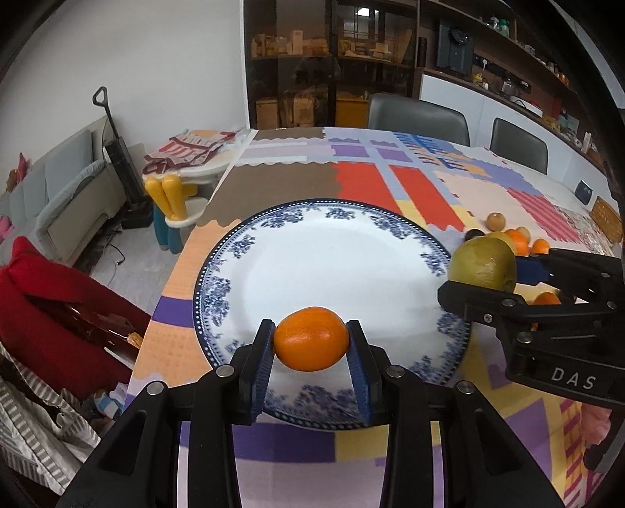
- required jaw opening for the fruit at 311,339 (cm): 3.4
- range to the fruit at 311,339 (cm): 9.7
